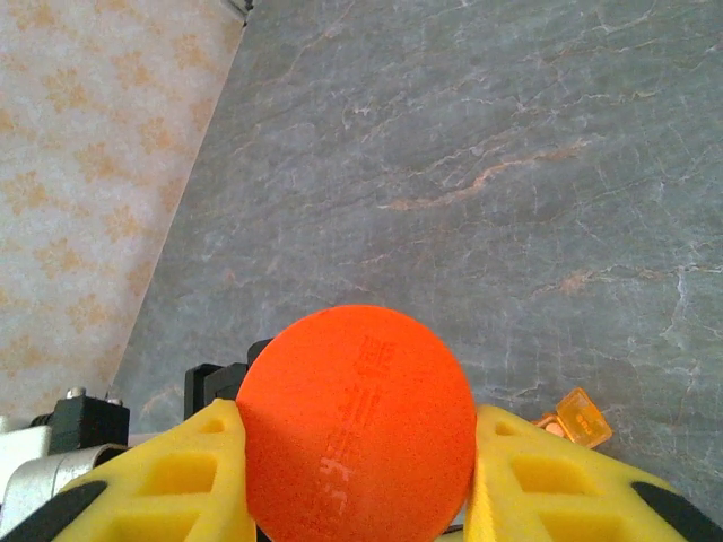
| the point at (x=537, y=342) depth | 307 mm |
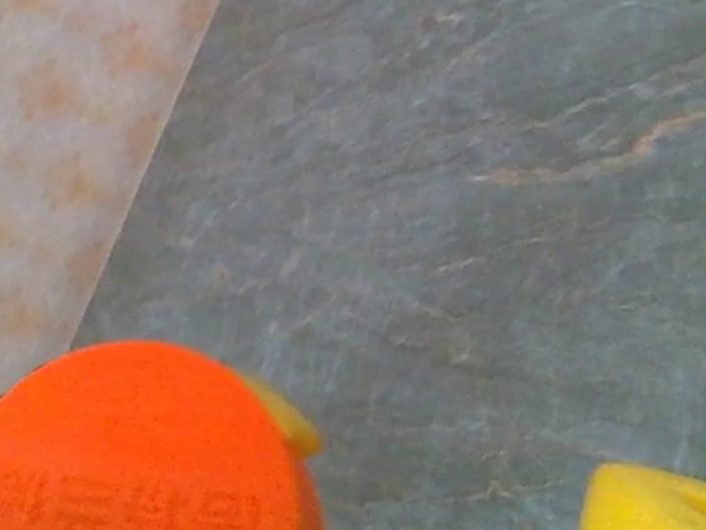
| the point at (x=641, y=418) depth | 368 mm |
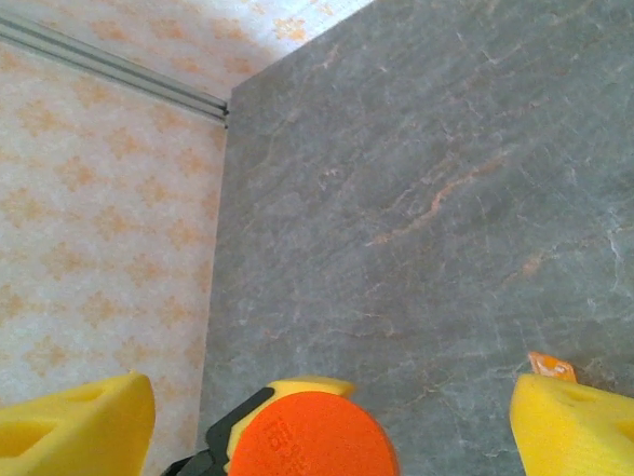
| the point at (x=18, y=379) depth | 622 mm |
